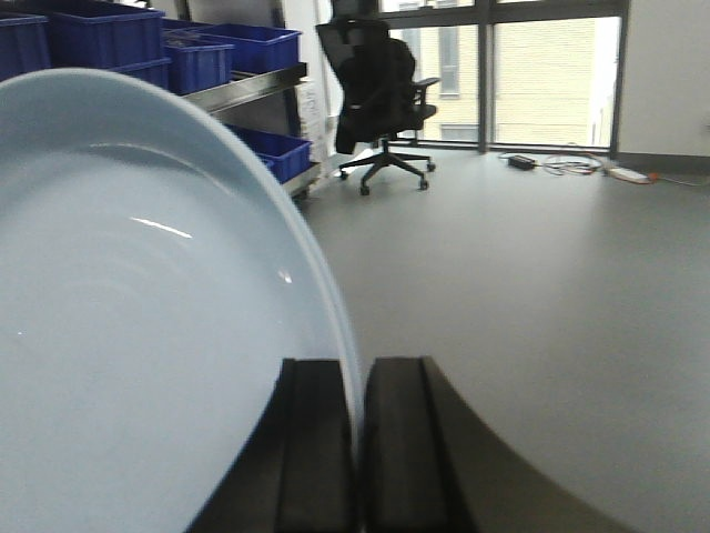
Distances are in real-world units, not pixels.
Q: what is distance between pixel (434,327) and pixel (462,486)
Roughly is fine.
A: approx. 6 feet
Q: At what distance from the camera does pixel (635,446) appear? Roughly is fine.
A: approx. 4 feet
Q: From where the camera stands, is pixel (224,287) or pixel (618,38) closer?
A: pixel (224,287)
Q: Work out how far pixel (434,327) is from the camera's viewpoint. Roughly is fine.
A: approx. 6 feet
